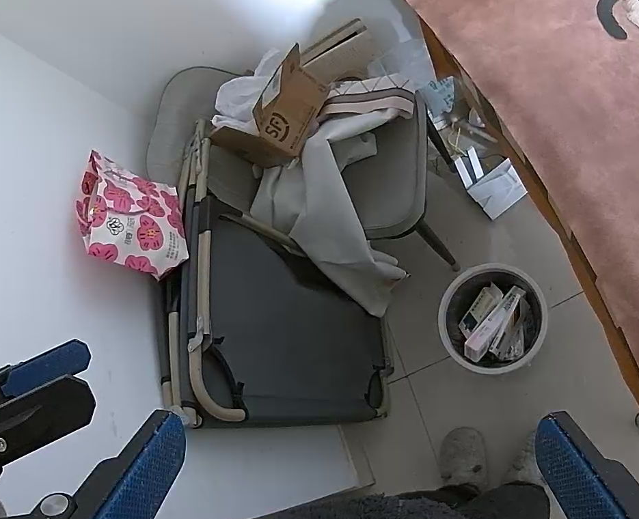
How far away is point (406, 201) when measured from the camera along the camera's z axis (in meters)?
0.858

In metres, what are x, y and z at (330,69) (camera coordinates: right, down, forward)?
(0.021, -0.491, 1.010)

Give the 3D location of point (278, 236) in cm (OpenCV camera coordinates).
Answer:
(-8.8, -5.0, 91.5)

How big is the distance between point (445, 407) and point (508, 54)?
92.0 cm

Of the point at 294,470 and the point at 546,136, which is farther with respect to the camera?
the point at 294,470

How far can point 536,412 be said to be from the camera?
95.1 cm

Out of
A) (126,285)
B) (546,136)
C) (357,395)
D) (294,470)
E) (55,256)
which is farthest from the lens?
(357,395)

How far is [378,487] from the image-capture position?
110.8 centimetres

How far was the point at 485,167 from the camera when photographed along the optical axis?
1.213m

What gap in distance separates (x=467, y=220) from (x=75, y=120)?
1095mm

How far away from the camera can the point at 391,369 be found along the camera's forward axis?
3.941 feet

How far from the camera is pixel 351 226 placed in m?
0.877

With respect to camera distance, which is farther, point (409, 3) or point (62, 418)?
point (409, 3)

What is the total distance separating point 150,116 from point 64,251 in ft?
1.681

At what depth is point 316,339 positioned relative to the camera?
0.962m

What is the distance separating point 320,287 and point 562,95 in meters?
0.714

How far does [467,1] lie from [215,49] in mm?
591

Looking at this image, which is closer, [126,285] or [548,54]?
[548,54]

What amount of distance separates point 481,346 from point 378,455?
0.540m

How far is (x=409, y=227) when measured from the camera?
87.3cm

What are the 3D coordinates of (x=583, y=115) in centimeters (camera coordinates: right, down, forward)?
(32.1, -18.7, 42.8)

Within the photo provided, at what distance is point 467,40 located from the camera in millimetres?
552

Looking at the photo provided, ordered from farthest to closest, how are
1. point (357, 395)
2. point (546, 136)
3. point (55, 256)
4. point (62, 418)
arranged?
1. point (357, 395)
2. point (55, 256)
3. point (546, 136)
4. point (62, 418)
